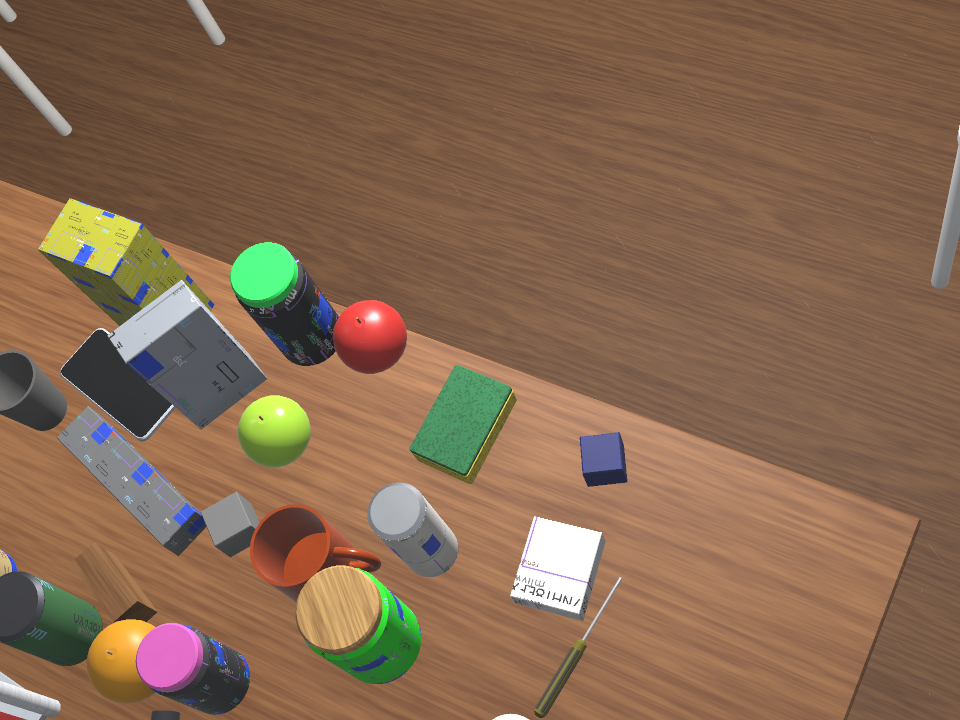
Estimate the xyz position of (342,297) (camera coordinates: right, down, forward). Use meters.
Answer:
(-0.260, -0.118, 2.479)

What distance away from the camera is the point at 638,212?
2416 millimetres

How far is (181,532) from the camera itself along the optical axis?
130.0 cm

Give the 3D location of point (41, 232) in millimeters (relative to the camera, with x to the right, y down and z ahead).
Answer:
(-512, -149, 1531)

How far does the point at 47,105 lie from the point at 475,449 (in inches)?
70.81

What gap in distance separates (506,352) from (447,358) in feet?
3.320

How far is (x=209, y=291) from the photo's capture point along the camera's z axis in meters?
1.446

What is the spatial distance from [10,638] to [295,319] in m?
0.394

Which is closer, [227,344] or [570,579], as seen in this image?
[570,579]

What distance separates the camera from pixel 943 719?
1.954 meters

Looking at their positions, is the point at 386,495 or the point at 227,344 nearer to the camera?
the point at 386,495

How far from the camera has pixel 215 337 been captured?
1.277 metres

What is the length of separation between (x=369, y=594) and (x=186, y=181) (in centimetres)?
172.9

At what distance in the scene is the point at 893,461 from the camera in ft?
6.979

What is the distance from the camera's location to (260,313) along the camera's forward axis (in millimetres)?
1263

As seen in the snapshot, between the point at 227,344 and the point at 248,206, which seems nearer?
the point at 227,344

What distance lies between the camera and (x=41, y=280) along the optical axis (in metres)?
1.503
